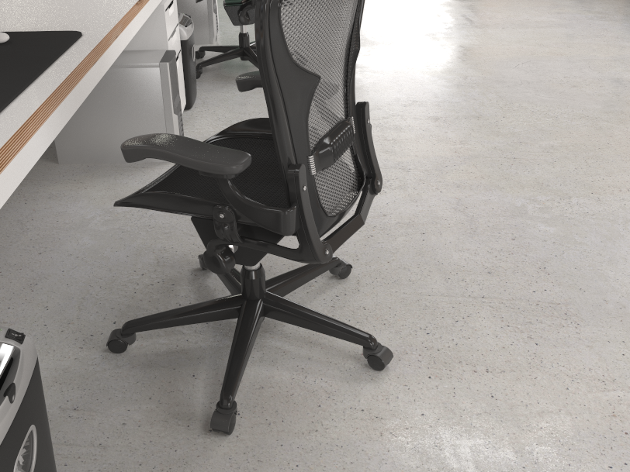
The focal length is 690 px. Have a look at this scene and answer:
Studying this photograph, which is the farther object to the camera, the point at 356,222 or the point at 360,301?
the point at 360,301

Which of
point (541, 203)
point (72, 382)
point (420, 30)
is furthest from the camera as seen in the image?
point (420, 30)

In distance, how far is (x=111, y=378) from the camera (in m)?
1.84

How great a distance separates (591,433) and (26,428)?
1252mm

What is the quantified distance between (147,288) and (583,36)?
4.20 meters

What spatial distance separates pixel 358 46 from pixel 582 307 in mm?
1088

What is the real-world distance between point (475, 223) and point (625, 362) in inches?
32.3

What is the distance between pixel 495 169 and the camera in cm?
299

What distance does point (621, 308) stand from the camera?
210cm

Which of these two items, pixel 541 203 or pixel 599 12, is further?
pixel 599 12

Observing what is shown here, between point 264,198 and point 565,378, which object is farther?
point 565,378

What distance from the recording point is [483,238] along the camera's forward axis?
2.47 m

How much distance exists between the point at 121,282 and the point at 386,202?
1069mm

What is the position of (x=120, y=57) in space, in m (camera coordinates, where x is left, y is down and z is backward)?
(0.84, -0.77, -2.93)

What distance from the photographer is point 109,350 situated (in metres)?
1.94

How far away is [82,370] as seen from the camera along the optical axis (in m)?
1.87

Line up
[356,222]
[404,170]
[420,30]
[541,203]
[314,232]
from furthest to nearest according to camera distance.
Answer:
1. [420,30]
2. [404,170]
3. [541,203]
4. [356,222]
5. [314,232]

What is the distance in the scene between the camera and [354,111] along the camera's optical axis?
1.77 meters

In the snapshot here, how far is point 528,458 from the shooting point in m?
1.60

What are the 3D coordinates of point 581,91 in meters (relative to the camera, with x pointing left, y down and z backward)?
(-1.54, -0.83, -3.92)

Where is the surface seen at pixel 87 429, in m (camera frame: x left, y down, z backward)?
(0.55, 0.47, -1.68)

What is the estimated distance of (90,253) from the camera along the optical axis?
7.85 feet

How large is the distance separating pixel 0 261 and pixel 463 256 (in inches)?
62.3
